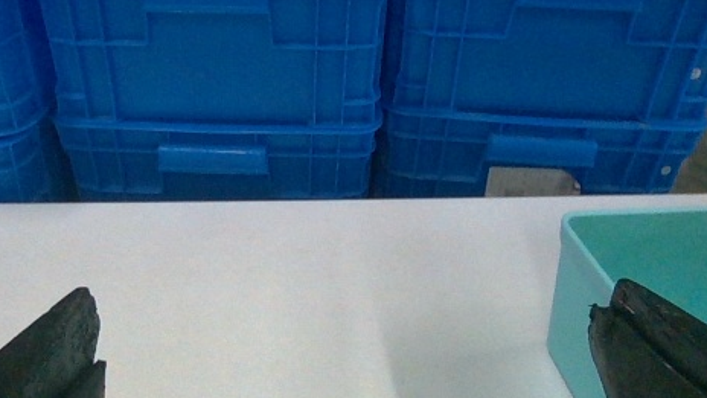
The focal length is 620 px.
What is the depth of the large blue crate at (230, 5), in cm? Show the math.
True span ≈ 29.0 cm
Opposite edges: (41, 3), (384, 7)
Span in the image = √((384 - 41)² + (7 - 3)²) = 343 px
Depth = focal length × true span / span in the image = 620 × 29.0 / 343 = 52.4 cm
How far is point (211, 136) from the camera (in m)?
0.583
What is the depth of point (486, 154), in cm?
61.6
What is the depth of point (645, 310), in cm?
9.2
